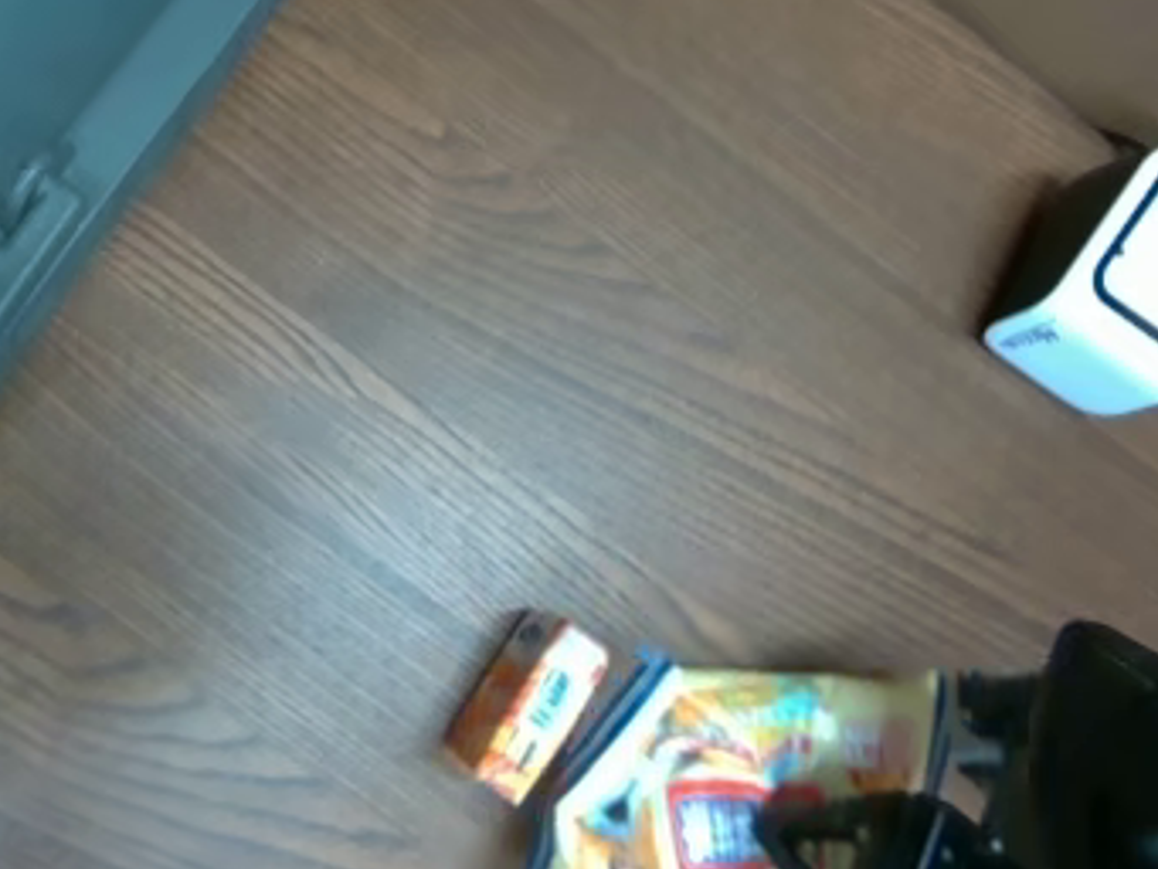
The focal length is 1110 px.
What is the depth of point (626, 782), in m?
0.480
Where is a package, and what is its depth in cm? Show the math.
Pixel: (534, 694)
Edge pixels: (478, 777), (576, 630)
Span in the image = sqrt((576 - 478)**2 + (777 - 630)**2) = 177 px
Real span ~ 7.5 cm
Distance = focal length * real span / span in the image = 1110 * 7.5 / 177 = 47.0 cm
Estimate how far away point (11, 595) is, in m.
0.469
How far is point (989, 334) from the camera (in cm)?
59.8
